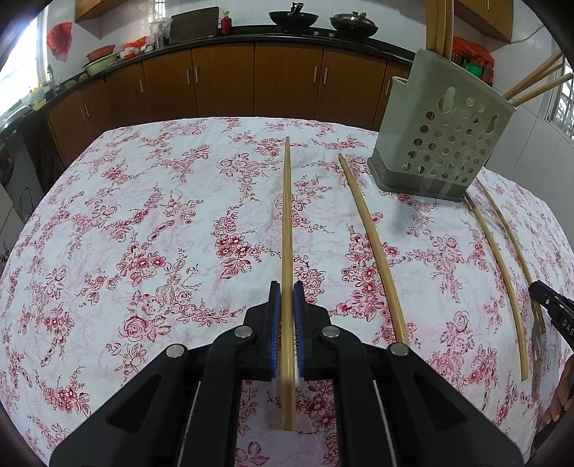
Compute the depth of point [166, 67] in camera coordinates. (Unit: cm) 91.5 cm.
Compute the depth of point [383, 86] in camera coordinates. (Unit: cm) 99.8 cm.
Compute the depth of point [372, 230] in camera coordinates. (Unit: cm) 16.2 cm.
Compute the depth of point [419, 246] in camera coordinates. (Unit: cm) 15.8 cm.
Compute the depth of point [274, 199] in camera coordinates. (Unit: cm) 18.0 cm.
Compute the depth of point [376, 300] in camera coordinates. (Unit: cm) 12.8 cm.
